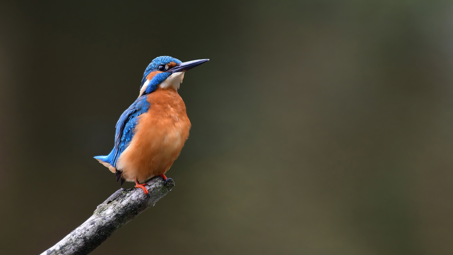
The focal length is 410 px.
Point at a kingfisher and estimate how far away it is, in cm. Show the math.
Position in the image: (152, 125)
Endpoints: (121, 185), (178, 60)
Size in pixels = sqrt((178 - 121)^2 + (185 - 60)^2) = 137 px
Real size: about 12.0 cm
Distance = focal length * real size / size in pixels = 410 * 12.0 / 137 = 35.9 cm
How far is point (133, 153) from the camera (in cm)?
35.0
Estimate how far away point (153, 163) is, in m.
0.349
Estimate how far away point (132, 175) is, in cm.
35.2
